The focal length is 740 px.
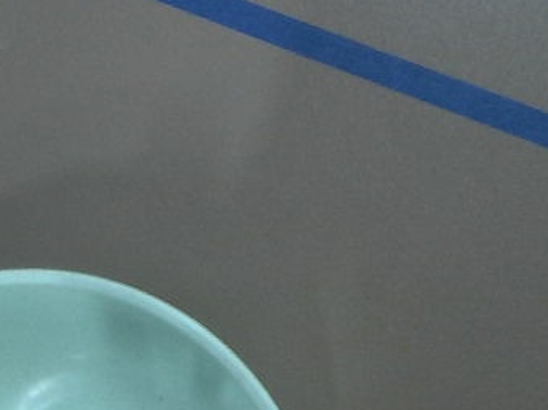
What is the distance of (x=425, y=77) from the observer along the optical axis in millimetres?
219

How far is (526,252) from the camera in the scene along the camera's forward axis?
0.712 feet

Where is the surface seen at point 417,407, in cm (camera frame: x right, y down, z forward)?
(4.2, 5.8, 21.8)

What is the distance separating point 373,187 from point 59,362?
0.102 meters

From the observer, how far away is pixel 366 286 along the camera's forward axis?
0.721 ft

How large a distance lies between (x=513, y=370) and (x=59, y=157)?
14.9 centimetres

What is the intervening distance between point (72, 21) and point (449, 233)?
13.3 cm

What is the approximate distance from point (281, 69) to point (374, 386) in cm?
9.8

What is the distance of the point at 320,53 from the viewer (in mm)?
222

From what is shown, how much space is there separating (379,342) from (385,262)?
23 millimetres

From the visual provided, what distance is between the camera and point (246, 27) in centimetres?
22.4

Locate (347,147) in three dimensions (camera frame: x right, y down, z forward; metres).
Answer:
(0.022, -0.017, 0.221)

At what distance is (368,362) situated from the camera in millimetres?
220

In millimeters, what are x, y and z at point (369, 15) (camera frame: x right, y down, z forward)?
(29, -58, 221)

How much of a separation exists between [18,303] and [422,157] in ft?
0.389

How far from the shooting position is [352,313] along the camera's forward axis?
0.220 m

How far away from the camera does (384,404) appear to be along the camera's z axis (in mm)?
219

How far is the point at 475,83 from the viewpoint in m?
0.218
